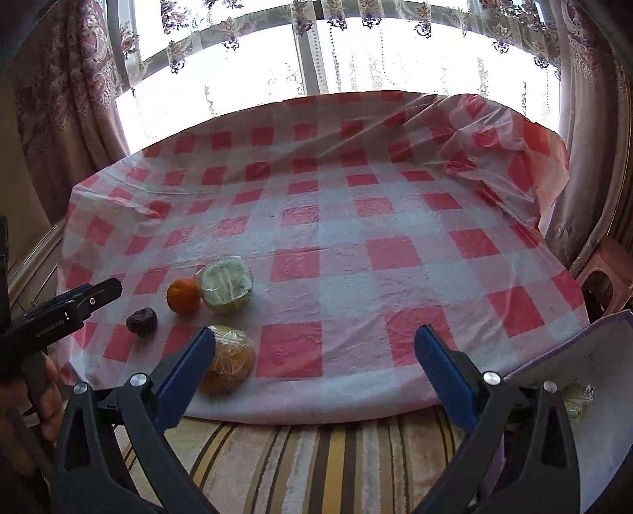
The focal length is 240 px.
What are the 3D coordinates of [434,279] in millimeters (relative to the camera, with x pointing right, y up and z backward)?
(123, -20, -230)

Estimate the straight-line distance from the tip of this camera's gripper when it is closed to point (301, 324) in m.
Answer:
0.09

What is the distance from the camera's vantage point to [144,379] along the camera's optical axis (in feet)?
0.20

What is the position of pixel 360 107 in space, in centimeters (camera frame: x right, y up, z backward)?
(11.1, 38.2, -51.7)

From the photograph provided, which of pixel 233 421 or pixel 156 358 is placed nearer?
pixel 233 421

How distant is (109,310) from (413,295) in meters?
0.41

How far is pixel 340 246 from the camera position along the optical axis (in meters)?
0.29

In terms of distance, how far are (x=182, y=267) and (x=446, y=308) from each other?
13.26 inches

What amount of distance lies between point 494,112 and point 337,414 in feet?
1.51

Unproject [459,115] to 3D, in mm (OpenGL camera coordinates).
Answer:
(281, 282, -352)

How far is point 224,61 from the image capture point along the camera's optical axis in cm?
49.9

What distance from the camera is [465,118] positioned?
339mm

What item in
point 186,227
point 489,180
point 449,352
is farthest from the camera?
point 186,227

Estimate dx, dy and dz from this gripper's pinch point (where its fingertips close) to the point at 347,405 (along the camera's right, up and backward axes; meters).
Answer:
(0.022, -0.068, -0.023)

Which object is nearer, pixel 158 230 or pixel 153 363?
pixel 153 363

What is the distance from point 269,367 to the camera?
18.7 cm

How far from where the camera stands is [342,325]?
210 mm

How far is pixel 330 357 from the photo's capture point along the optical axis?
0.616 ft

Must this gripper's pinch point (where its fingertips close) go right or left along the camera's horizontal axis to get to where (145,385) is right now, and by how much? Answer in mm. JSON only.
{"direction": "left", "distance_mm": 58}

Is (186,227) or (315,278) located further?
(186,227)

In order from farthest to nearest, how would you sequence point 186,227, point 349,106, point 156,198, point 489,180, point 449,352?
point 349,106 > point 156,198 > point 186,227 > point 489,180 > point 449,352

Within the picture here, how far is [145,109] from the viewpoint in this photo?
1.810 ft

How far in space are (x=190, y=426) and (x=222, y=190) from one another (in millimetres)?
488

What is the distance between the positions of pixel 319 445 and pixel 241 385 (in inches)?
3.18

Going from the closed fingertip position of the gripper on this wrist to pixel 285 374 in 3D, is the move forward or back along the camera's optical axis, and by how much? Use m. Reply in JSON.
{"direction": "forward", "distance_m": 0.051}

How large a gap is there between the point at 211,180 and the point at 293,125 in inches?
9.70

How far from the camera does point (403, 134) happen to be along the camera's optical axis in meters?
0.48
